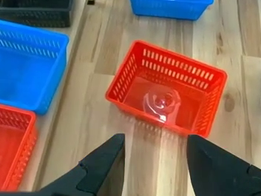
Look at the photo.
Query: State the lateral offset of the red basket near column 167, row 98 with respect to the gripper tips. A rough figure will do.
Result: Right 0.04 m.
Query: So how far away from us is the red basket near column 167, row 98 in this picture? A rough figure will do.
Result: About 0.40 m.
